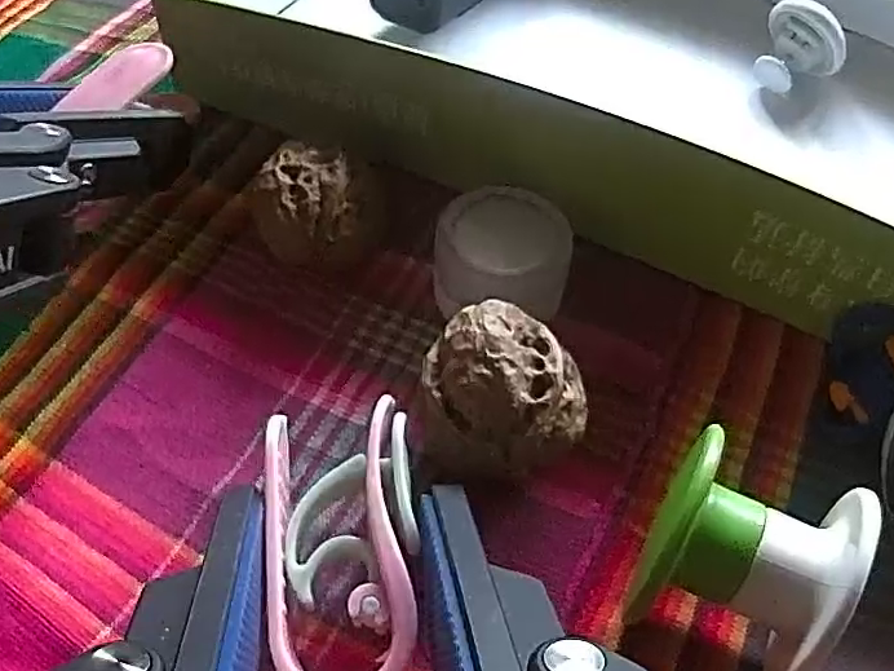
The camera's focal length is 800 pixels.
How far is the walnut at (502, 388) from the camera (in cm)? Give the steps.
Real size ≈ 2.8 cm
Endpoints: (500, 300), (504, 476)
Size in the image = √((504 - 500)² + (476 - 300)²) = 176 px
Depth = focal length × real size / size in the image = 800 × 2.8 / 176 = 12.7 cm
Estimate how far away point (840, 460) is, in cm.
12.8
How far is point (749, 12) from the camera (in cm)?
22.2
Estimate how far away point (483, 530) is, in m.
0.130
